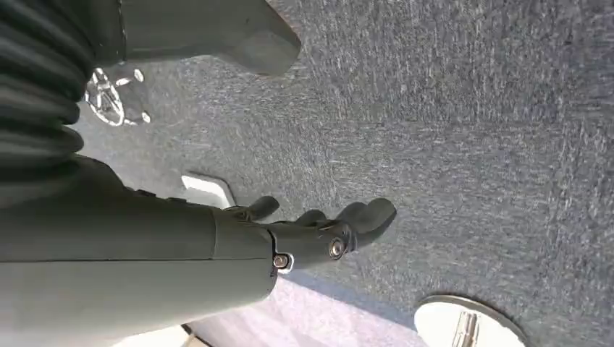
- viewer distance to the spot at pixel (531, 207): 60.2 centimetres.
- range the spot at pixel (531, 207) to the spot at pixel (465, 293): 33.0 centimetres.
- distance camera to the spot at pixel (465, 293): 81.8 centimetres.
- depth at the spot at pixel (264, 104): 81.6 centimetres.
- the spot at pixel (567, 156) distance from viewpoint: 52.3 centimetres.
